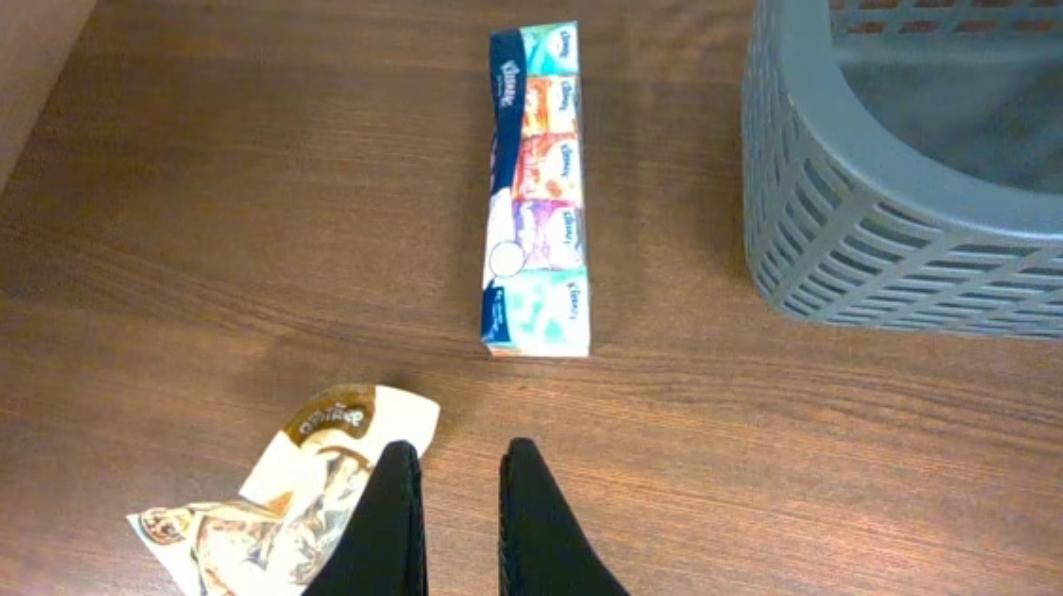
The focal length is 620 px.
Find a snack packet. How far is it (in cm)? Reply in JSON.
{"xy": [240, 547], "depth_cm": 40.3}
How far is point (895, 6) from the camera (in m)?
0.45
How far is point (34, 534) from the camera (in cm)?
47.9
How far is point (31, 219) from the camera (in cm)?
59.3
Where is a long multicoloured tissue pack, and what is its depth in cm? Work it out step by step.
Location: (535, 264)
Opposite edges: (491, 189), (582, 189)
Apparent span = 582 − 491 = 91 px
True span ≈ 6.7 cm
Depth = focal length × true span ÷ apparent span = 620 × 6.7 ÷ 91 = 45.6 cm
